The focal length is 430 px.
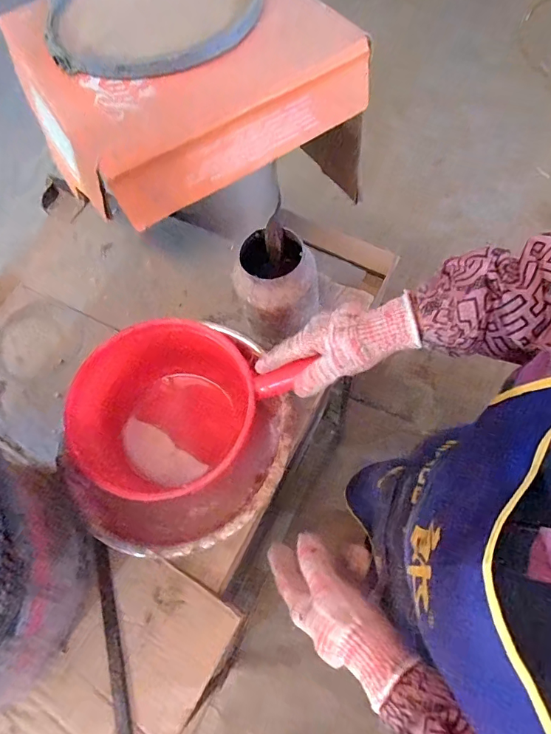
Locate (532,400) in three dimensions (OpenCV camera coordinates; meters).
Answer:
(0.160, 0.021, 0.265)

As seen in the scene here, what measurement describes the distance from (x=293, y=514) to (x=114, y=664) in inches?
29.25

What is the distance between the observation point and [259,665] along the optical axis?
1.116 metres

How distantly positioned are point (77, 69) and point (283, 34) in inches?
12.51

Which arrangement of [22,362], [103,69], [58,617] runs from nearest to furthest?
[58,617] → [103,69] → [22,362]

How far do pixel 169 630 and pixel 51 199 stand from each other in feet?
2.414

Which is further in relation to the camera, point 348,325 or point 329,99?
point 329,99

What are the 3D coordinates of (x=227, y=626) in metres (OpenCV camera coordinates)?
(-0.054, 0.296, 0.487)

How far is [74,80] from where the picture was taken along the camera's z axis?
0.591 metres

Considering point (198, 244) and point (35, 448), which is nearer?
point (35, 448)

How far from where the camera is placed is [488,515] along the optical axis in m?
0.264

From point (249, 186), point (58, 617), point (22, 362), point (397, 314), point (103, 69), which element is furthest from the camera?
point (249, 186)

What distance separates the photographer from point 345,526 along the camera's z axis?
1.210 m

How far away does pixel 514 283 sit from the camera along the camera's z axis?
36.8 cm

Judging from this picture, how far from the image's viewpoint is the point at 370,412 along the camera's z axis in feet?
4.440

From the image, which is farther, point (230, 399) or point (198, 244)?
point (198, 244)

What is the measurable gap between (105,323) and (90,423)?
0.717 ft

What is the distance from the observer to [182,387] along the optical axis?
1.948ft

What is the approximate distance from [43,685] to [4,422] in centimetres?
34.0

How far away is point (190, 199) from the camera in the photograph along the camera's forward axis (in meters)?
0.599

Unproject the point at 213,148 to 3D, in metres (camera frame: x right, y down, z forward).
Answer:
(-0.083, -0.293, 0.572)

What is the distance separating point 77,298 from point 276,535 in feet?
2.598

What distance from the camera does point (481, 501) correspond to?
274mm
